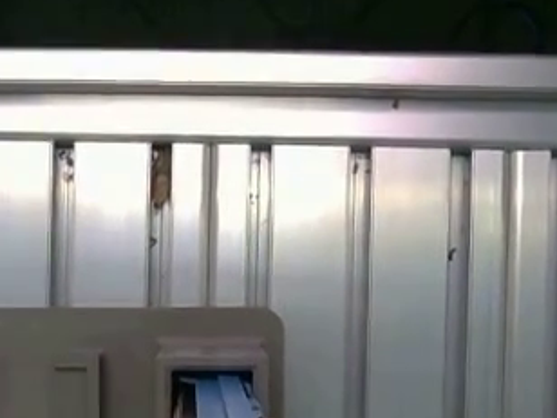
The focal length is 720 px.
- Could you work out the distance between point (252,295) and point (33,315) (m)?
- 0.087 metres.
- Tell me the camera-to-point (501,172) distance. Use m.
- 0.302 metres.
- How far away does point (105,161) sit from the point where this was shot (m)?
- 0.287 metres.
